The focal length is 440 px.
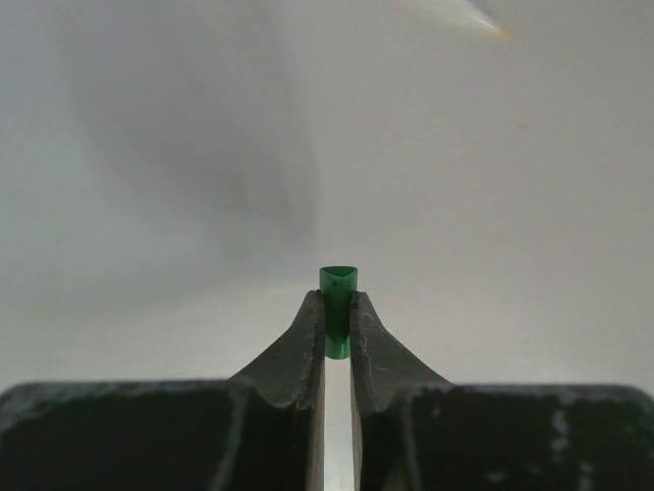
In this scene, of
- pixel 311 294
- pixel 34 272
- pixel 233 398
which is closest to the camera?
pixel 233 398

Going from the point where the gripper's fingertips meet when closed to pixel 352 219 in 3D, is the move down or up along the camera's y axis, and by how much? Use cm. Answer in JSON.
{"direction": "up", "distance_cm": 2.9}

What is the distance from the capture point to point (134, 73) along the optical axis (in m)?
0.153

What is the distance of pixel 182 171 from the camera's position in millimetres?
162

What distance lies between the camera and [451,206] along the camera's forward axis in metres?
0.188

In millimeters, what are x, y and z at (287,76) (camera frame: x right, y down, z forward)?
(-14, -63, 163)

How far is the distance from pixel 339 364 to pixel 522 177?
128 millimetres

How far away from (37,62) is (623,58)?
235 millimetres

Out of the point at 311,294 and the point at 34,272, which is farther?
the point at 34,272

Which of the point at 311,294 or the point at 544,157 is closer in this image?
the point at 311,294

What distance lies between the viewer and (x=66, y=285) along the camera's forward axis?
162 mm

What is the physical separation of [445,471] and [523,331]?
0.662ft

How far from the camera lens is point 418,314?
7.69 inches

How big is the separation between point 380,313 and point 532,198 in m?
0.087

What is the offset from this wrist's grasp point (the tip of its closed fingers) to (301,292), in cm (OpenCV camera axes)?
(-1.5, 0.1, 3.2)

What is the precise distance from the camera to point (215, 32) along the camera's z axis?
0.509 feet

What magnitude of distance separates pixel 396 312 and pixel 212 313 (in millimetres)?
78

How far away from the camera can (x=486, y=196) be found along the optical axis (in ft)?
0.626

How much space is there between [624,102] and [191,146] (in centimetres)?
19.3

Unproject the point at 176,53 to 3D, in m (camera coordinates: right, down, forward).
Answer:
(-0.052, -0.066, 0.154)

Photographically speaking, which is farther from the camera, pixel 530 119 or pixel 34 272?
pixel 530 119

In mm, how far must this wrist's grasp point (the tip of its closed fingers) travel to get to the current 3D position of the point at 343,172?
54

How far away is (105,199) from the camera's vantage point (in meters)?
0.159

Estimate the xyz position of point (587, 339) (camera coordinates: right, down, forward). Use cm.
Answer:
(13.4, 4.8, 22.0)

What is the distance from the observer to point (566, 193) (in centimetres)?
19.9

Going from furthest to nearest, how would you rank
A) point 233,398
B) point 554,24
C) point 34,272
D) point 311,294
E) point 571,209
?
point 571,209
point 554,24
point 34,272
point 311,294
point 233,398

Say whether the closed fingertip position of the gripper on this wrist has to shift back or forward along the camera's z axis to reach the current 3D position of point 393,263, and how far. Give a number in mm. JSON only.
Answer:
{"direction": "forward", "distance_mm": 38}
